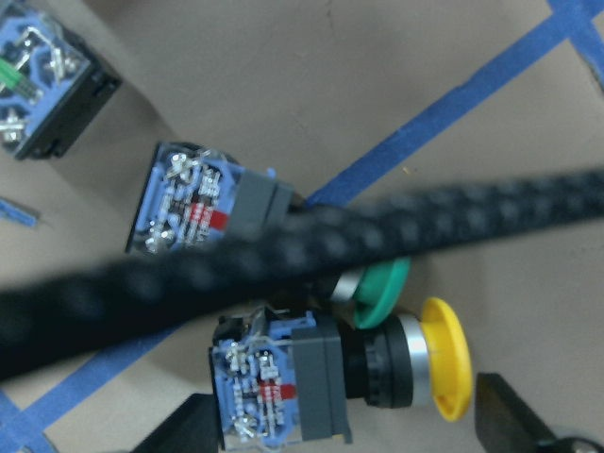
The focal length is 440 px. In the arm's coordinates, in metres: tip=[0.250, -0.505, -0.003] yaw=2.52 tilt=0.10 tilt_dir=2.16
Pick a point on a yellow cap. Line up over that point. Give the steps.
Yellow cap: pixel (444, 332)
Spot straight below the gripper: (338, 384)
Gap right in the image: about 0.028 m
Gap up in the image: about 0.029 m
Image right, in the arm's axes = (cos(yaw), sin(yaw)) = (cos(2.52), sin(2.52)) = (-0.813, 0.582)
Image up, in the arm's axes = (-sin(yaw), cos(yaw)) = (-0.582, -0.813)
Move = gap right * image right + gap up * image up = 0.028 * (-0.813, 0.582) + 0.029 * (-0.582, -0.813) = (-0.040, -0.007) m
New position = tip + move = (0.250, -0.505) + (-0.040, -0.007) = (0.210, -0.512) m
Length of the move = sqrt((-0.040)^2 + (-0.007)^2) = 0.041 m
Lined up before moving (within 0.02 m)? 0.041 >= 0.02, so no
